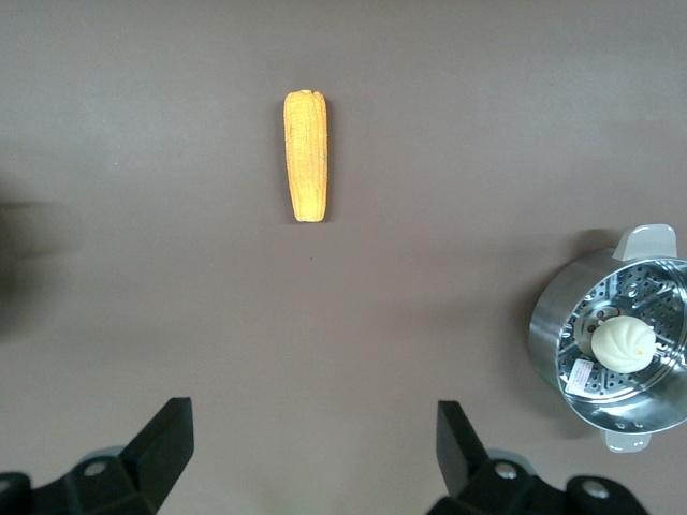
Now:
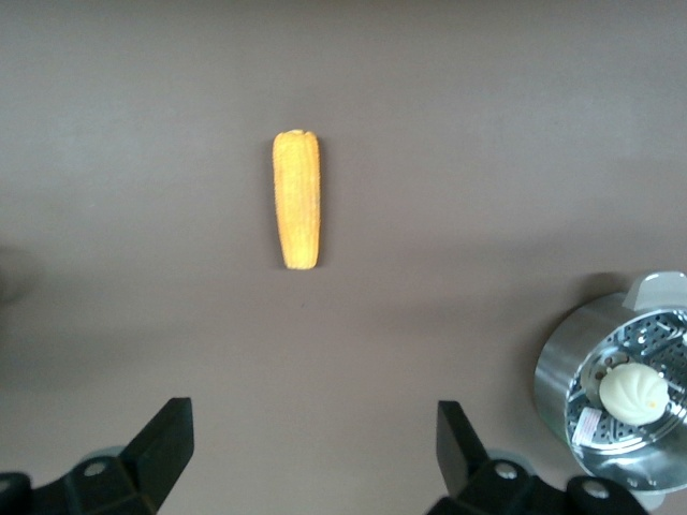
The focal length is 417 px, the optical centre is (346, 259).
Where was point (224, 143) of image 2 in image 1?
[238, 104]
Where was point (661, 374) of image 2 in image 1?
[651, 327]
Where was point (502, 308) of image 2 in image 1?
[499, 263]
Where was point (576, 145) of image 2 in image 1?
[571, 106]
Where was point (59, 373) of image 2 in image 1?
[86, 321]
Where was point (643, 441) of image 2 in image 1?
[633, 391]
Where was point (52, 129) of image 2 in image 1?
[78, 91]
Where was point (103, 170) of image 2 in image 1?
[126, 129]
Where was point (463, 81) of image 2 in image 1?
[462, 44]
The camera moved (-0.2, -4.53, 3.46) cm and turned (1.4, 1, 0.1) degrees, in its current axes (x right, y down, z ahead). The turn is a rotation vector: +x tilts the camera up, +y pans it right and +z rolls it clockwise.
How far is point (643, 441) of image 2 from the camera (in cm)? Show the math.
Match in image 1: (633, 391)
Lens distortion: small
With the camera's turn undone = (633, 391) rotated by (-1.4, -1, -0.1) degrees = (625, 400)
Shift in y = 400 - 441 = -41 px
Pixels from centre = 400 - 259 = 141 px
Depth = (focal length × move down - pixels from centre × move ahead) / shift = (417 × (-4.53) - 141 × 3.46) / (-41) = (-1889.01 - 487.86) / (-41) = -2376.87 / (-41) = 58.0 cm
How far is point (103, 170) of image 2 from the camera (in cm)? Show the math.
Match in image 1: (126, 129)
Lens distortion: small
With the camera's turn undone = (126, 129) rotated by (-1.4, -1, -0.1) degrees = (118, 139)
Shift in y = 139 - 170 = -31 px
Pixels from centre = 139 - 259 = -120 px
Depth = (focal length × move down - pixels from centre × move ahead) / shift = (417 × (-4.53) - (-120) × 3.46) / (-31) = (-1889.01 - (-415.2)) / (-31) = -1473.81 / (-31) = 47.5 cm
